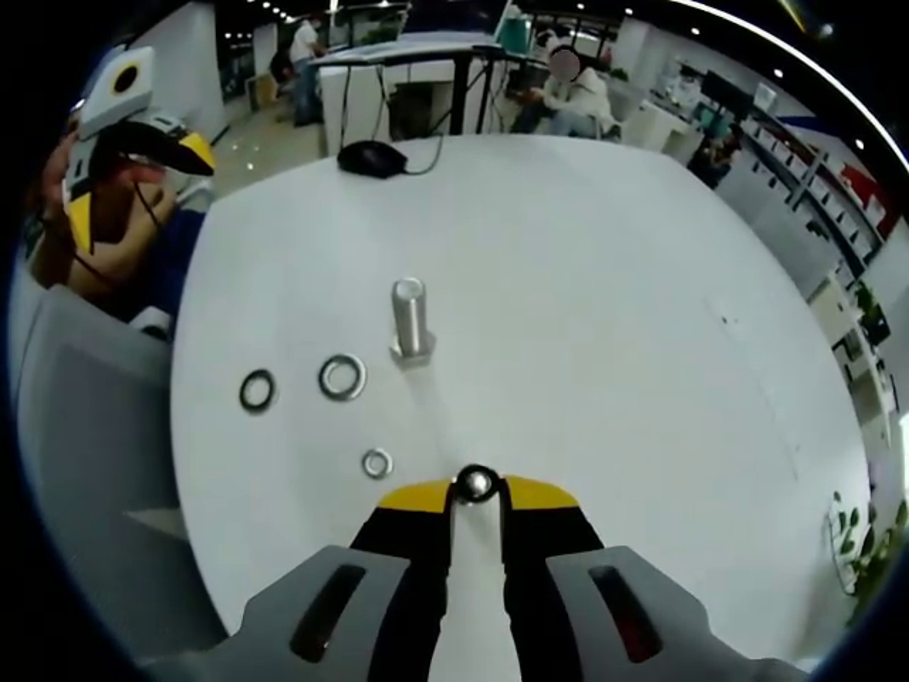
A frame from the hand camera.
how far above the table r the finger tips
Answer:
53 millimetres
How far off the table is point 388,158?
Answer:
21 millimetres
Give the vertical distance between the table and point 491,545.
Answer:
0 millimetres
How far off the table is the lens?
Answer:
191 millimetres
